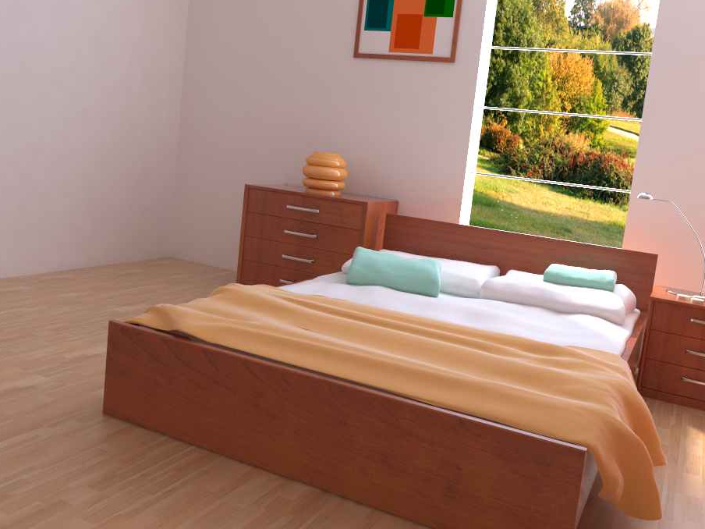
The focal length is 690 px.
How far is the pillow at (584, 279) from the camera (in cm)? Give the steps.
Edges: (544, 272), (615, 281)
Real span ≈ 33.4 cm
Span in the image = √((615 − 544)² + (281 − 272)²) = 72 px
Distance from the camera = focal length × real span / span in the image = 690 × 33.4 / 72 = 320.1 cm
